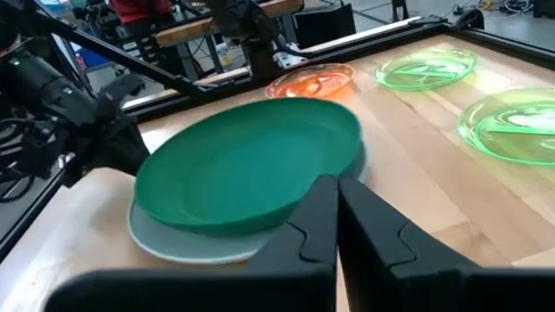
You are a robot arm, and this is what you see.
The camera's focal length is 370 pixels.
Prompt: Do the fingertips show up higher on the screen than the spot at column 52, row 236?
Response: Yes.

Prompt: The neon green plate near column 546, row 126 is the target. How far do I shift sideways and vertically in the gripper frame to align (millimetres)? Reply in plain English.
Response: It's 249 millimetres right and 74 millimetres down in the gripper's frame.

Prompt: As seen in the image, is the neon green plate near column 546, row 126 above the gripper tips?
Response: Yes.

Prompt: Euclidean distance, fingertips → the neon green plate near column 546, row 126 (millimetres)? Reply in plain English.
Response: The neon green plate near column 546, row 126 is 375 millimetres away.

